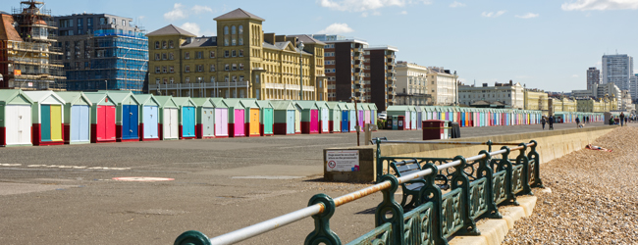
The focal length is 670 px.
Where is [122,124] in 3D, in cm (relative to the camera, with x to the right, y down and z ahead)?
(-1061, 13, 3619)

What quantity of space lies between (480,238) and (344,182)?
706 cm

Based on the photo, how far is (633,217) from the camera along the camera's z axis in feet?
39.2

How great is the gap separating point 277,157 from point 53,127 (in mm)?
14714

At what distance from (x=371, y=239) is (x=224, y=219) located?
4707mm

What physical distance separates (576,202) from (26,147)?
2462cm

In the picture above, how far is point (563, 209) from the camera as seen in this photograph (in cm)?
1138

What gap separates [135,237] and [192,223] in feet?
3.47

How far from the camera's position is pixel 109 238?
24.3ft

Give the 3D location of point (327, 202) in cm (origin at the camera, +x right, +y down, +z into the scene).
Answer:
(5, 46, 385)

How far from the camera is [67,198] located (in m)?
11.0

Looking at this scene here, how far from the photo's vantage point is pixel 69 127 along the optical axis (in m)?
33.0

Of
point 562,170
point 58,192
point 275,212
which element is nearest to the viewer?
point 275,212

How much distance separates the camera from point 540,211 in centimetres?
1073

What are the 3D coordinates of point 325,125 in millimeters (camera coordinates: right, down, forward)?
(534, 287, 56156)

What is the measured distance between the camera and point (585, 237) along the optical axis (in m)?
8.98

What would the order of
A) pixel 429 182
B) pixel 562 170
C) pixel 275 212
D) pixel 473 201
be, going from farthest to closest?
pixel 562 170, pixel 275 212, pixel 473 201, pixel 429 182

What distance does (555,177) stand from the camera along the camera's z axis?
18562 mm

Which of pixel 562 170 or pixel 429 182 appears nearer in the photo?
pixel 429 182

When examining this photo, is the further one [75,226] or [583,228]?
[583,228]

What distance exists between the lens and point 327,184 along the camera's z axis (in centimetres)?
1354

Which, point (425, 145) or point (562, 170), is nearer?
point (425, 145)

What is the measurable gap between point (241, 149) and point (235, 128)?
17.3 m
